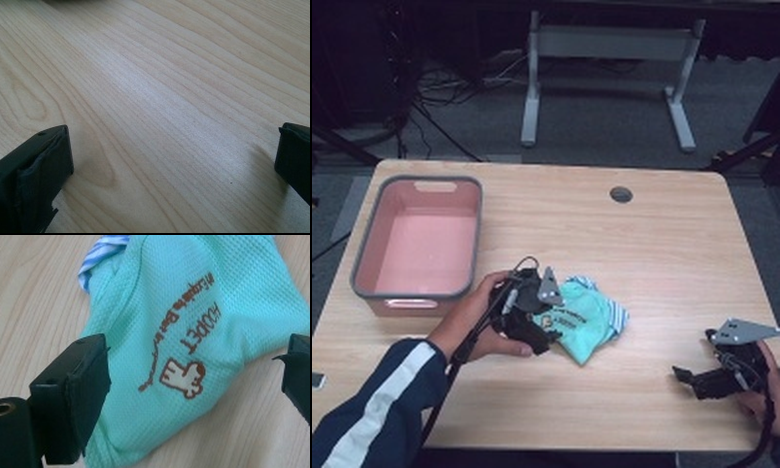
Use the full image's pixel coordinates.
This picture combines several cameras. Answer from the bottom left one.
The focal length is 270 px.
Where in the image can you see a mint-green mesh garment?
(205,324)

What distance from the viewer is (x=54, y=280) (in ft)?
0.736

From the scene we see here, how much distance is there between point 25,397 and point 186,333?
132 mm

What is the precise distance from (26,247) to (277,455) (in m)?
0.251

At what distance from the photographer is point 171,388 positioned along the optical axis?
14.6cm

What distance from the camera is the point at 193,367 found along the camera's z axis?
5.53 inches

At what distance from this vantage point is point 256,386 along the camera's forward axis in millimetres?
164

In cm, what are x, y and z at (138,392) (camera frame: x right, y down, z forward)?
(-0.9, 2.5, 16.2)

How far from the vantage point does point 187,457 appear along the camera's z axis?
16.3cm

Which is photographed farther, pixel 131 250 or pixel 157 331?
pixel 131 250

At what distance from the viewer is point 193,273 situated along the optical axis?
0.157 meters

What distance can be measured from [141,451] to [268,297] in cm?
12.0

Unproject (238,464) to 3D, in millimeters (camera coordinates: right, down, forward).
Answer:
(50, 67, 155)

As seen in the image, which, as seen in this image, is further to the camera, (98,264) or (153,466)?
(98,264)

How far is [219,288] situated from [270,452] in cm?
10.6

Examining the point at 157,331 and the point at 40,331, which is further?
the point at 40,331

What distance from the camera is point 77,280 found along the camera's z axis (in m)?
0.219

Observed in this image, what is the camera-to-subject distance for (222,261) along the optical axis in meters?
0.168
